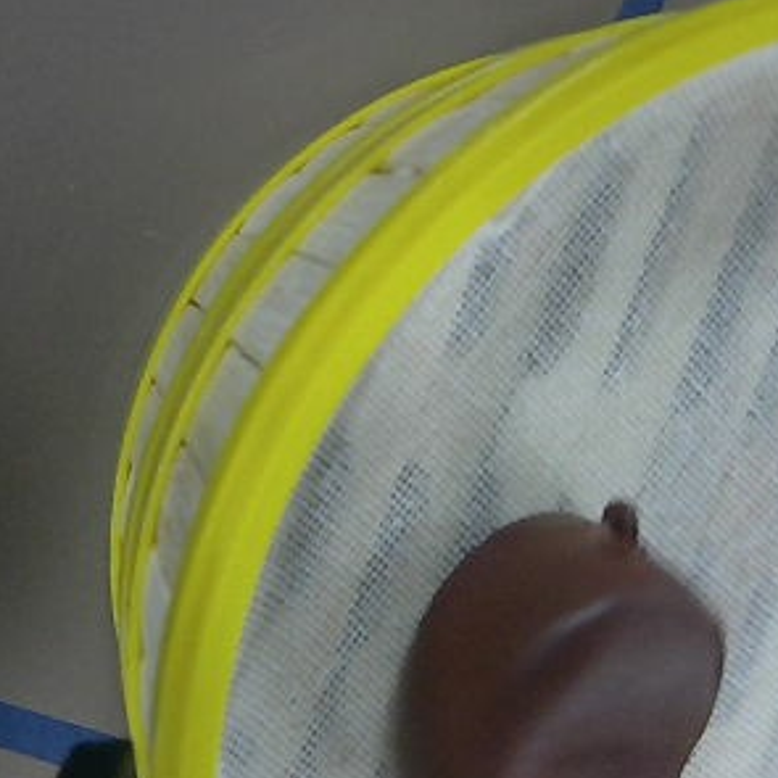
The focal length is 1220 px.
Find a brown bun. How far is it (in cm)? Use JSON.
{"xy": [560, 752], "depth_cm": 16.7}
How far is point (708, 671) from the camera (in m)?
0.18
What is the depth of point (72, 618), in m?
0.27
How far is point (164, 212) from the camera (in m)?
0.27
